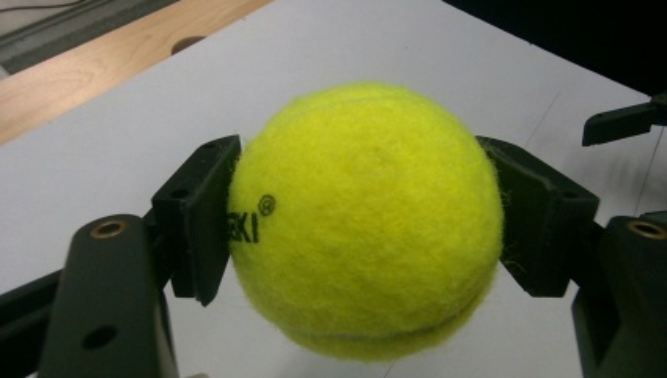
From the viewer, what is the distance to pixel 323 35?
1.160 ft

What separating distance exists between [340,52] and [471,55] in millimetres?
140

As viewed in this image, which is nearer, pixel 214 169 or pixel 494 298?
pixel 214 169

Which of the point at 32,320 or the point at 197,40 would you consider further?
the point at 197,40

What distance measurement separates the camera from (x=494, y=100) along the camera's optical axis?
0.33 m

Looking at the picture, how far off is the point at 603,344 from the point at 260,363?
0.536ft

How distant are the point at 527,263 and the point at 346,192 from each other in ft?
0.17

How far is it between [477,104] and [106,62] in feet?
1.19

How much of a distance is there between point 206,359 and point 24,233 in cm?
14.3

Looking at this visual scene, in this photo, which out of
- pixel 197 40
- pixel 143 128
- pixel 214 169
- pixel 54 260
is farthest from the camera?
pixel 197 40

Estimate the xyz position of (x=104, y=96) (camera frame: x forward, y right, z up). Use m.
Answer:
(0.280, -0.189, 0.076)

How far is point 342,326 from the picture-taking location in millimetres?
74

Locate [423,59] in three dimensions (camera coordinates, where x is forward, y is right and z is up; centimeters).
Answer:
(35.0, 9.3, 13.4)

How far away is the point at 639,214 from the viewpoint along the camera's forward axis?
266 mm

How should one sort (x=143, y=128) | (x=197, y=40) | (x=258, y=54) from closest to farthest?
(x=143, y=128)
(x=258, y=54)
(x=197, y=40)

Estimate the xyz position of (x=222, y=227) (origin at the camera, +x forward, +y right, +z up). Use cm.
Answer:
(9.1, -3.0, -1.0)

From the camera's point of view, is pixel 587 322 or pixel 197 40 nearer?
pixel 587 322

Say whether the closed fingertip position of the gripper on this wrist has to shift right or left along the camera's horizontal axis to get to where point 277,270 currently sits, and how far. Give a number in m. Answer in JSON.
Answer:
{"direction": "left", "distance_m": 0.017}

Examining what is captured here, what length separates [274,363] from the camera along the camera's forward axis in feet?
0.61

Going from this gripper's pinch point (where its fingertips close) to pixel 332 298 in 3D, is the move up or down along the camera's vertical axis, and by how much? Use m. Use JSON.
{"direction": "down", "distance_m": 0.028}

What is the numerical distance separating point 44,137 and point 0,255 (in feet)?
0.31

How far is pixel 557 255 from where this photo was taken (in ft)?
0.27

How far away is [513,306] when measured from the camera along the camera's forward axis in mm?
217

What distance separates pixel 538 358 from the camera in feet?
0.66

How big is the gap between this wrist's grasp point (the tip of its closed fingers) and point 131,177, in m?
0.20

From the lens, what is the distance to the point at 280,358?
0.19m

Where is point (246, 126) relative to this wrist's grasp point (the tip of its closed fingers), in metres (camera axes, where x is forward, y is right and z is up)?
(0.168, -0.075, 0.046)
